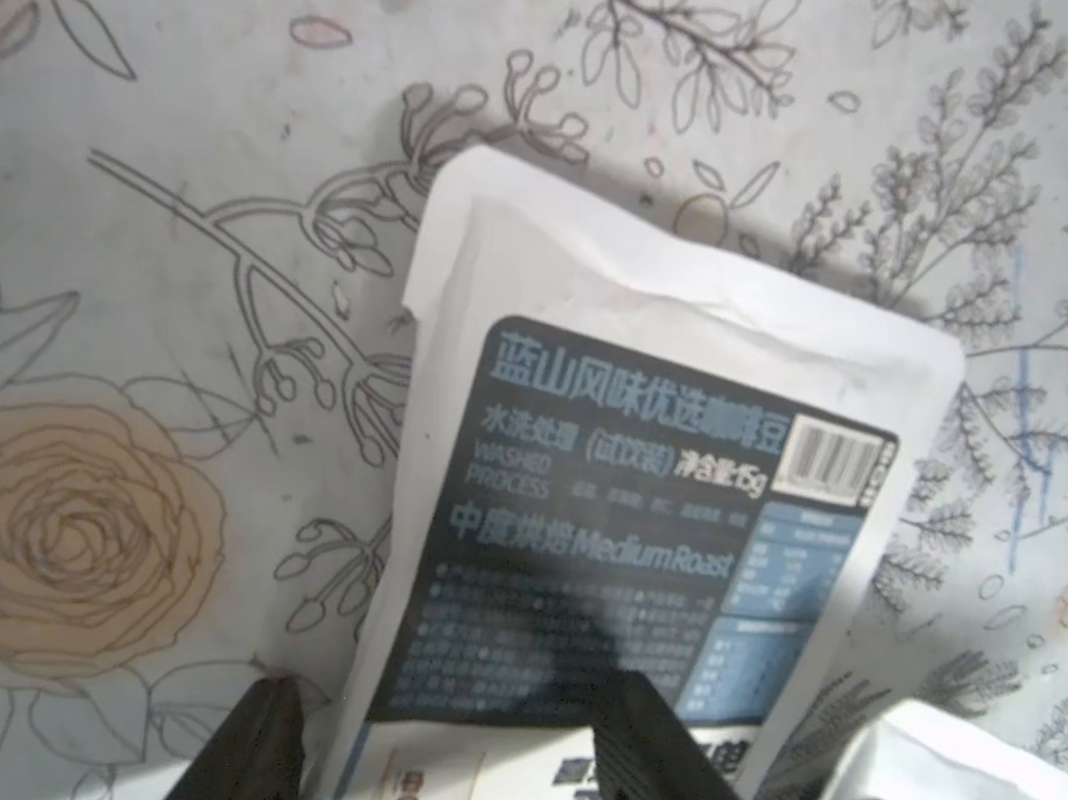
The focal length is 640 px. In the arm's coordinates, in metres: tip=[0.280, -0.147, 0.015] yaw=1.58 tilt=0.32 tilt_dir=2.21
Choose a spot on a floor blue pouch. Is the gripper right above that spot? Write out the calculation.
Floor blue pouch: at (649, 473)
Spot straight below the gripper: (439, 700)
Gap right in the image ≈ 0.029 m
Gap up in the image ≈ 0.033 m
Image right, in the arm's axes = (cos(yaw), sin(yaw)) = (cos(1.58), sin(1.58)) = (-0.009, 1.000)
Image up, in the arm's axes = (-sin(yaw), cos(yaw)) = (-1.000, -0.009)
Move = gap right × image right + gap up × image up = 0.029 × (-0.009, 1.000) + 0.033 × (-1.000, -0.009) = (-0.033, 0.029) m
Goal = tip + move = (0.280, -0.147) + (-0.033, 0.029) = (0.247, -0.118) m
Distance to move = √((-0.033)² + 0.029²) = 0.044 m
Lined up (within 0.02 m)? 0.044 ≥ 0.02, so no
